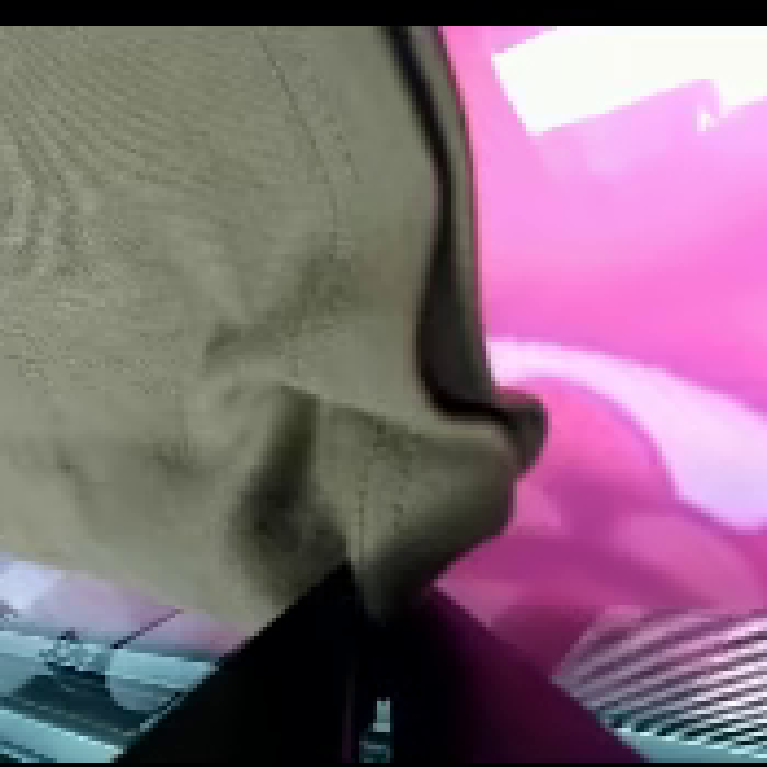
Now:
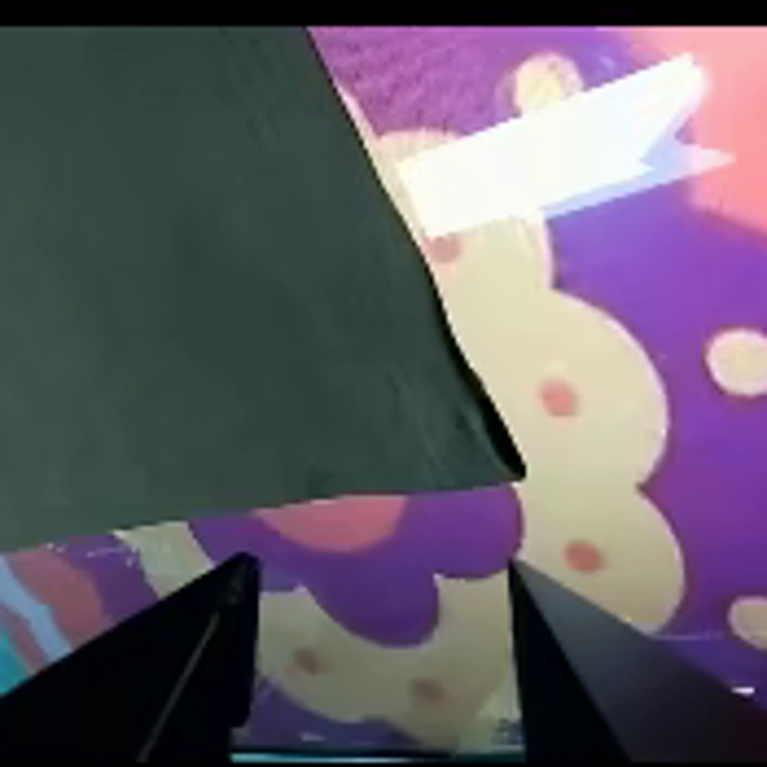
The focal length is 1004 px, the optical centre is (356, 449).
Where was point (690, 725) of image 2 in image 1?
on the gripper
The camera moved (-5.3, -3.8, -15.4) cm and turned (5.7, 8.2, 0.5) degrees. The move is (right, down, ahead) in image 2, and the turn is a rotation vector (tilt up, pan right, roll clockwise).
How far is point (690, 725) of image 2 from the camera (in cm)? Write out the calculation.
Same point in image 1: it moves with the camera, so can't triangulate
Depth by eye ≈ 15.1 cm
